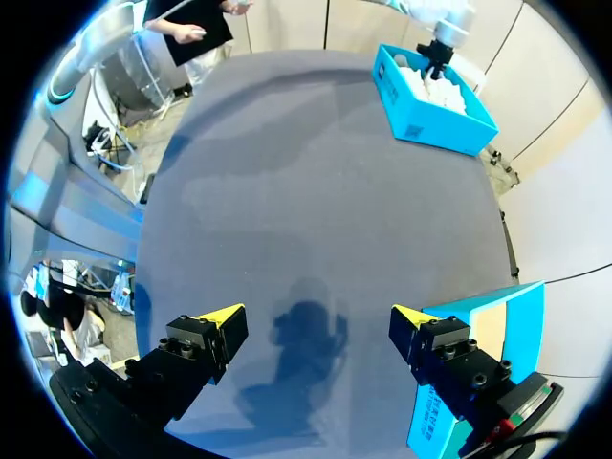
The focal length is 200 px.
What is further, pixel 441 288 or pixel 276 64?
pixel 276 64

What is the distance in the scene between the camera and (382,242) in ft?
1.230

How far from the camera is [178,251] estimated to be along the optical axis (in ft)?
1.147

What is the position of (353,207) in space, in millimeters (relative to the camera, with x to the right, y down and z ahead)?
(67, -54, 391)

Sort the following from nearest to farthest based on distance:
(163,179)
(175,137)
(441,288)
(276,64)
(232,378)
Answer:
(232,378), (441,288), (163,179), (175,137), (276,64)

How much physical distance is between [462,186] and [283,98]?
55.3cm

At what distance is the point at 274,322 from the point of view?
326mm

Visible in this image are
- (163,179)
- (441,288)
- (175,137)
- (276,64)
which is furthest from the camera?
(276,64)

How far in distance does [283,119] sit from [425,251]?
46.3cm

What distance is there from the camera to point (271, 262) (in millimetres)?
355

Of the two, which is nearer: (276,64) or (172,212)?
(172,212)

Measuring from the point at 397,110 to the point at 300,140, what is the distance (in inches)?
10.28

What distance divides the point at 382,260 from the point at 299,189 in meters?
0.212

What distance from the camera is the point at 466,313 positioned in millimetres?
213

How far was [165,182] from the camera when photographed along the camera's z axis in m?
0.393

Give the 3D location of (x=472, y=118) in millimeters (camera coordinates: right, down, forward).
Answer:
(381, -291, 325)

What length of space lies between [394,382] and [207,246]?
0.459 metres

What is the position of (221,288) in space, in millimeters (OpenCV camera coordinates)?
(-183, 100, 337)

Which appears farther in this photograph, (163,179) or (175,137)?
(175,137)

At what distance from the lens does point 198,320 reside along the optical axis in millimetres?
74

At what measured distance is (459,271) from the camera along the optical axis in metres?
0.365

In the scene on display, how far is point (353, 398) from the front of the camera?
28.8 cm

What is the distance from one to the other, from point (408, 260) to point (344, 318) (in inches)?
6.57
